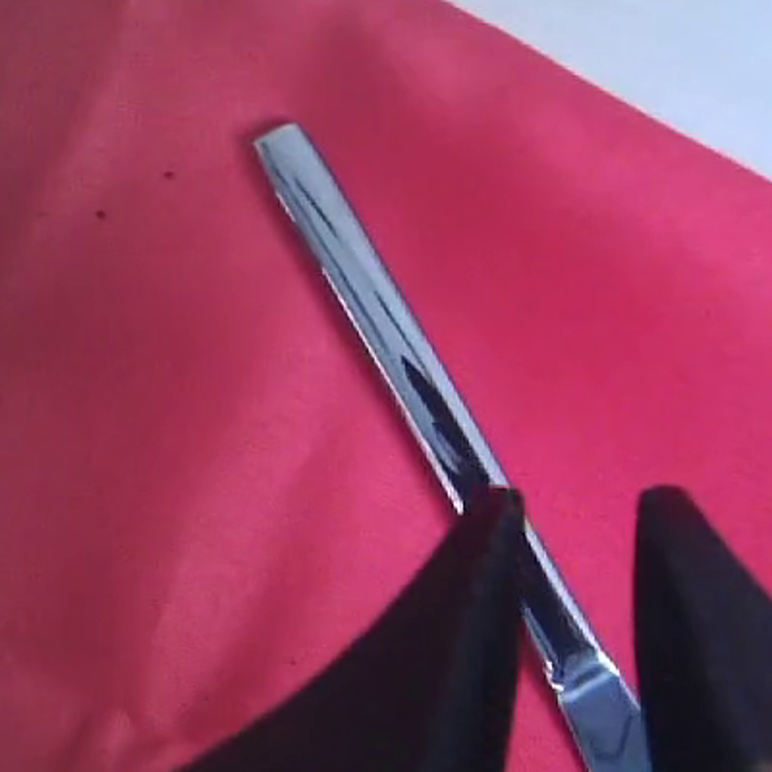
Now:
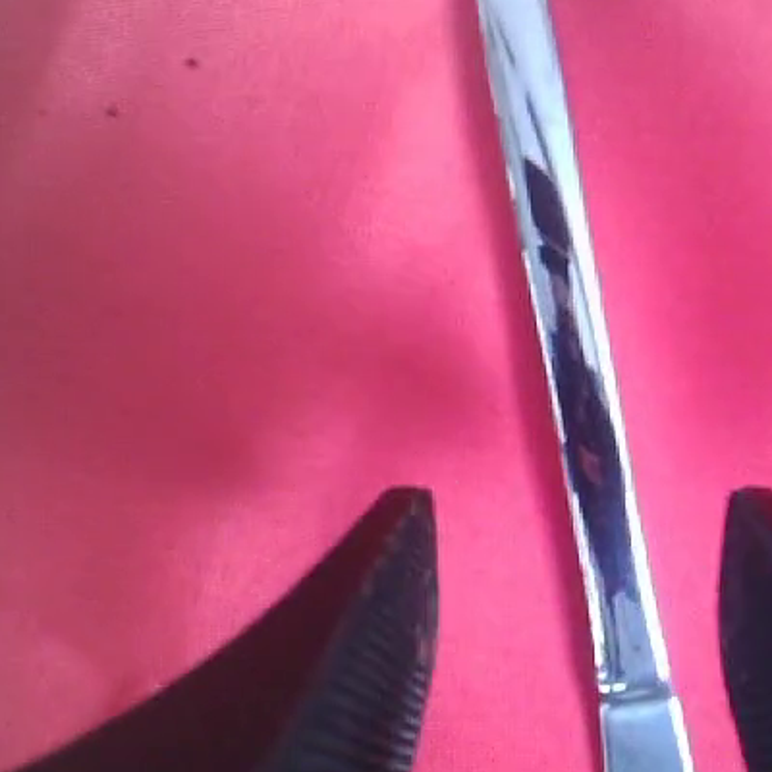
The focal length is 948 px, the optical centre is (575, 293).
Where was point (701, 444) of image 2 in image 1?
[591, 474]
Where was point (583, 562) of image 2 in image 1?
hidden
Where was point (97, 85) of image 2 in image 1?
[84, 195]
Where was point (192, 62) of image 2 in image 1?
[163, 175]
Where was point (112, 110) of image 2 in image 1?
[96, 215]
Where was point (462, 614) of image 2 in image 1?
hidden
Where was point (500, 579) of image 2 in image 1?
hidden
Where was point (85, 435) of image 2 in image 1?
[60, 486]
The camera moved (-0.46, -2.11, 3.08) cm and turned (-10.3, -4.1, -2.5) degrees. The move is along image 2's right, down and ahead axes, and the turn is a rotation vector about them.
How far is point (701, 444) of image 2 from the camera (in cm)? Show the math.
Same point in image 1: (591, 474)
Lens distortion: small
With the camera's turn undone = (591, 474) rotated by (10.3, 4.1, 2.5) degrees = (654, 304)
Disparity in y = 304 - 444 = -140 px
Pixels from centre = 304 - 293 = 11 px
Depth = (focal length * move down - pixels from centre * move ahead) / disparity = (948 * (-2.11) - 11 * 3.08) / (-140) = (-2000.28 - 33.88) / (-140) = -2034.16 / (-140) = 14.5 cm
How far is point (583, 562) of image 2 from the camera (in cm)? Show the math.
Same point in image 1: hidden, so can't triangulate
Depth ~ 14.2 cm
